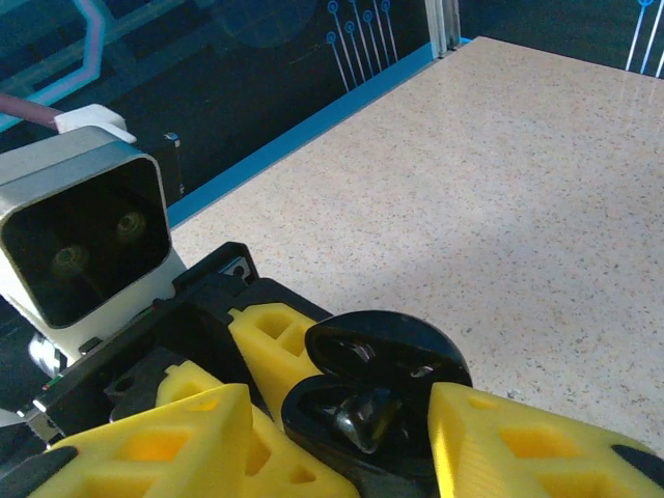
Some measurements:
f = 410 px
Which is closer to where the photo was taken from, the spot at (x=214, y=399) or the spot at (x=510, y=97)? spot at (x=214, y=399)
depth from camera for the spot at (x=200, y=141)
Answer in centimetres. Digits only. 63.4
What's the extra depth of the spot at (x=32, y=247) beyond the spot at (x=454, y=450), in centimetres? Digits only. 2.7
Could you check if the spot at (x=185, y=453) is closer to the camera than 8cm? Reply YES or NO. YES
